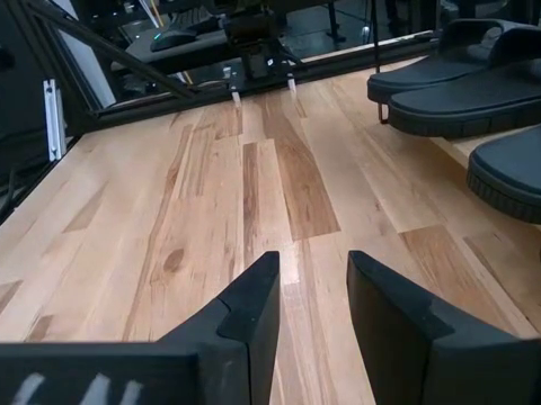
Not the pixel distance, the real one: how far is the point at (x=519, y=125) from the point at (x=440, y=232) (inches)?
4.5

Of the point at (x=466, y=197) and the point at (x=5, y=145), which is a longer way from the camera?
point at (x=5, y=145)

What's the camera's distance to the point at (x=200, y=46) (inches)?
37.6

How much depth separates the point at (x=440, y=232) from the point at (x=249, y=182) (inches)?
5.3

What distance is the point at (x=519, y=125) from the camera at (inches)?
11.8

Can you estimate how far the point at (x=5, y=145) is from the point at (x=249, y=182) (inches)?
23.8

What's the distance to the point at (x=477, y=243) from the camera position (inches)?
10.8

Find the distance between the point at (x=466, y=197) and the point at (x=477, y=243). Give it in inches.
2.4

